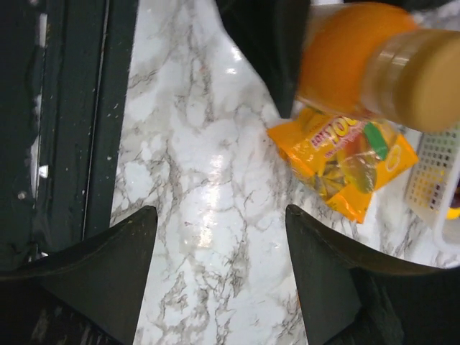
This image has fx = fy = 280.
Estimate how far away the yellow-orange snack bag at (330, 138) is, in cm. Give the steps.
True size: about 14.7 cm
Endpoints: (301, 112), (382, 185)
Apparent size = sqrt((382 - 301)^2 + (185 - 112)^2) = 109 px
Depth = focal length * true size / apparent size = 280 * 14.7 / 109 = 37.8 cm
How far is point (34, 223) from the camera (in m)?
0.383
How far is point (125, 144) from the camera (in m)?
0.381
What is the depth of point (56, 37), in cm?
33.8
